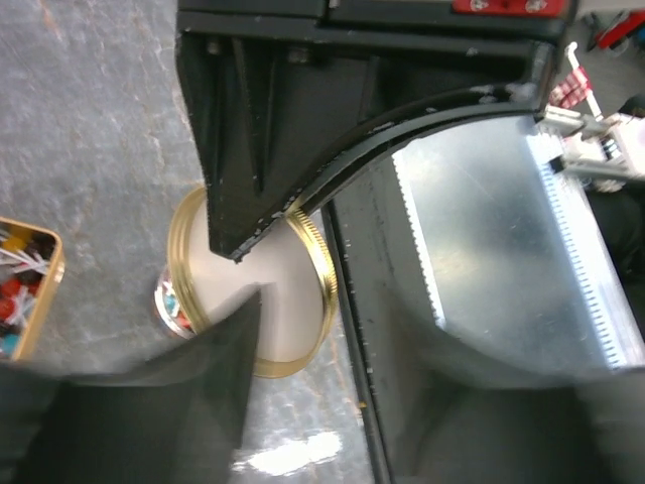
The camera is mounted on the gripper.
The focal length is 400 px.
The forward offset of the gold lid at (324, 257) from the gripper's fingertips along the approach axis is 8 millimeters.
